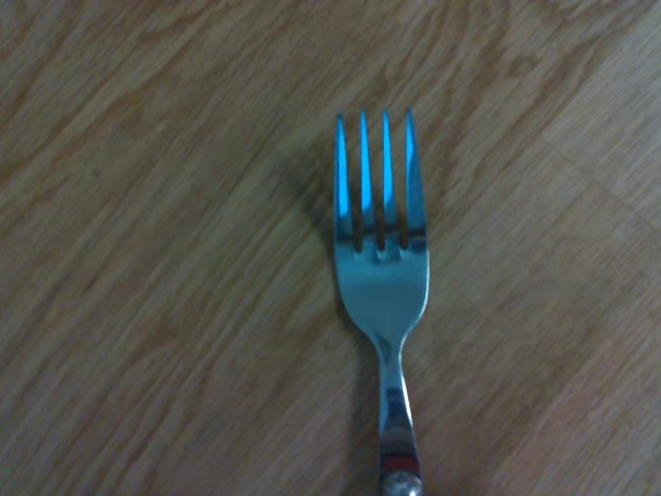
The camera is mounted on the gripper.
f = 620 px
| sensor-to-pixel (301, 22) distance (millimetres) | 199 |
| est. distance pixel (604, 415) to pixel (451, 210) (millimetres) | 72 |
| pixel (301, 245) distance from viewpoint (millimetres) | 188 |
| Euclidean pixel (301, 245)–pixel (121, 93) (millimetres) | 76 |
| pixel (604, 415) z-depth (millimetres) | 175 |
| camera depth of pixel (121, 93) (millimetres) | 199 |
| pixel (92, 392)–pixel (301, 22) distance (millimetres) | 131 |
